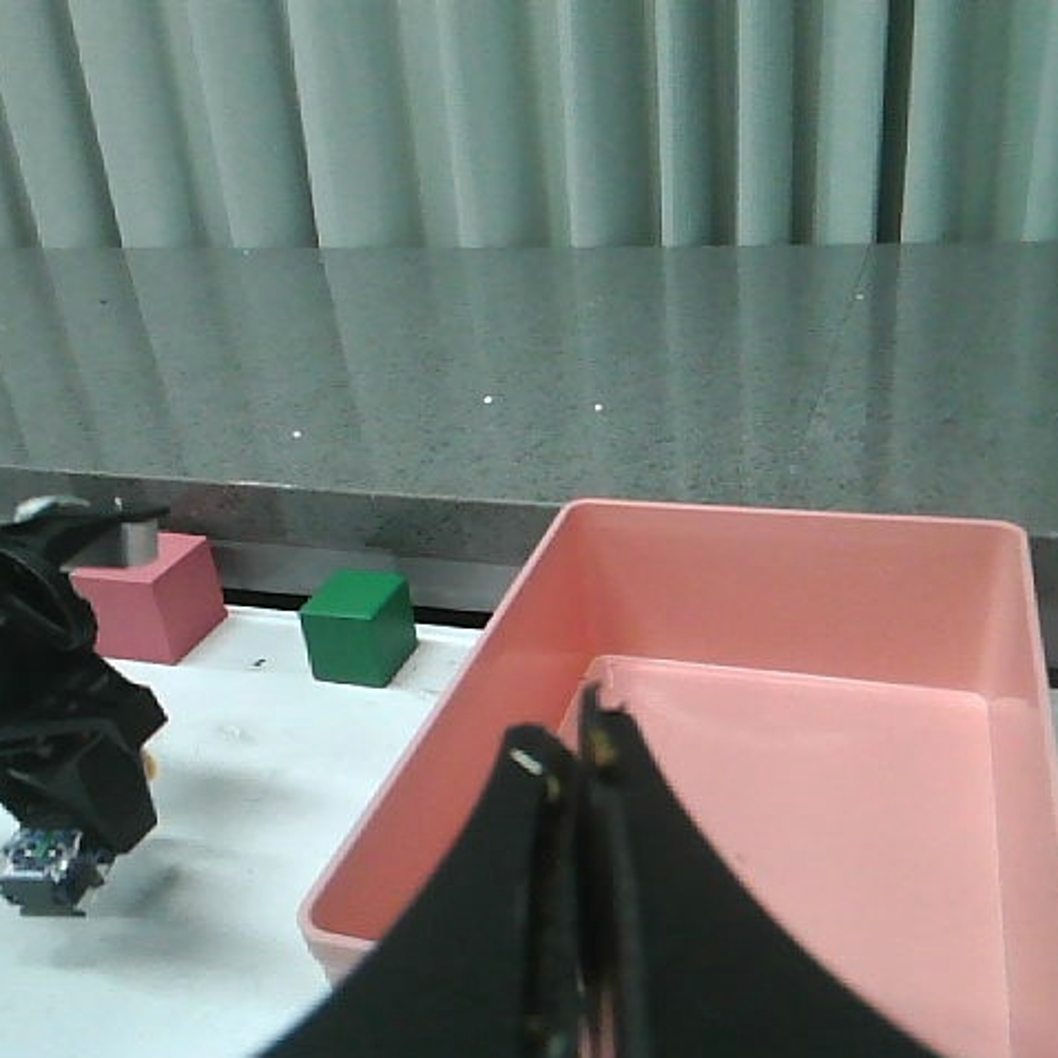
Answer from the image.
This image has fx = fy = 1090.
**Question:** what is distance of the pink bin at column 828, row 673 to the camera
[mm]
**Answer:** 605 mm

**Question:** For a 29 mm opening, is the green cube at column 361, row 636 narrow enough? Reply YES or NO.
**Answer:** NO

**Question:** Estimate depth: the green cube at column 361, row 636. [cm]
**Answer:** 62.7 cm

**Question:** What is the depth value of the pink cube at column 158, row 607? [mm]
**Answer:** 667 mm

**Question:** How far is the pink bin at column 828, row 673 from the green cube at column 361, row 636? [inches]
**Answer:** 10.4 in

